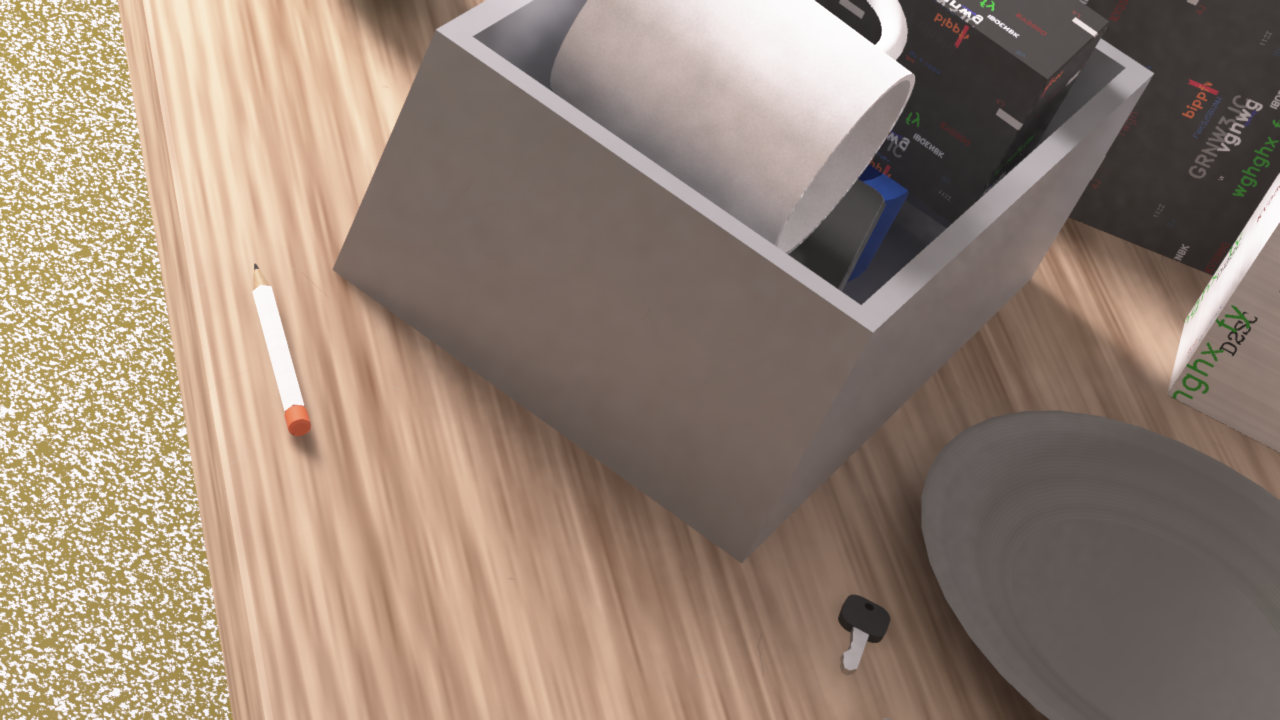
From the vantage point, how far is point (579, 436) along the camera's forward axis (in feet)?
4.05

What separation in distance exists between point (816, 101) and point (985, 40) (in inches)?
5.89

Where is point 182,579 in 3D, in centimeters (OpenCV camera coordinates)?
(-28.9, 13.9, 202.0)

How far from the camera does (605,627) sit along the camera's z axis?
45.72 inches

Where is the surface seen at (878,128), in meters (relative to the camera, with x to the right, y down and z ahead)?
(0.095, -0.092, 1.268)

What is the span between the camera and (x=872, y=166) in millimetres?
1409

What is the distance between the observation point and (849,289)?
4.554 feet

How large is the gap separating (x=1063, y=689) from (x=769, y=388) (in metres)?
0.17

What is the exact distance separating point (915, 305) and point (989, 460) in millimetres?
129

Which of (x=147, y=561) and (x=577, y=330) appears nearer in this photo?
(x=577, y=330)

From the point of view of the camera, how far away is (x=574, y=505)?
1207 mm

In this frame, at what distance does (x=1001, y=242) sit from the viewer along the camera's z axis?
130.0cm

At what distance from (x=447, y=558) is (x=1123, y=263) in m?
0.47

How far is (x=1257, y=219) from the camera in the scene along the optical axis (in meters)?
1.43

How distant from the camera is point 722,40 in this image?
47.28 inches

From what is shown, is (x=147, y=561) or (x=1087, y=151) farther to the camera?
(x=147, y=561)

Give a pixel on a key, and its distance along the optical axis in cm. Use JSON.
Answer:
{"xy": [861, 628], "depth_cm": 121.3}

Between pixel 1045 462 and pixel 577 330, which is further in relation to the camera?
pixel 1045 462
